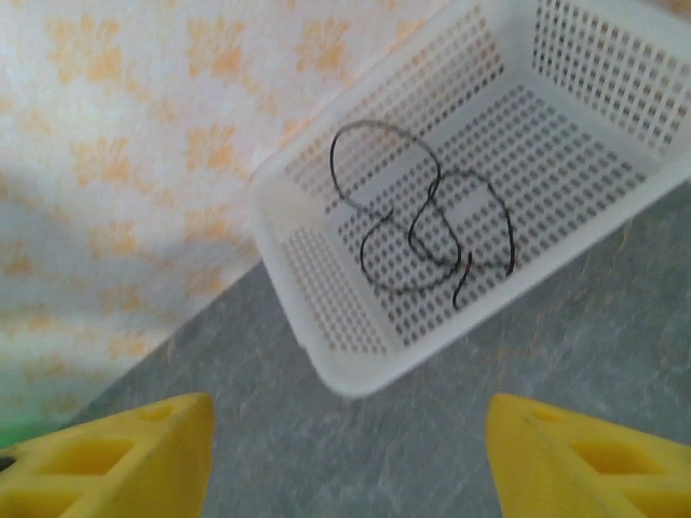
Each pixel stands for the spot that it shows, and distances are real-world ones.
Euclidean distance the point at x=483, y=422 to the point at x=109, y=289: 41.6 cm
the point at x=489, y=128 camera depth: 44.2 cm
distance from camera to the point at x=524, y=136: 41.9 cm
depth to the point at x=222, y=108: 38.2 cm
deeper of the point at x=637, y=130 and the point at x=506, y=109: the point at x=506, y=109
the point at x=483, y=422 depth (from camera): 34.8 cm
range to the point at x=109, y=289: 47.6 cm
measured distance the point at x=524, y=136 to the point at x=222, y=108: 29.2 cm
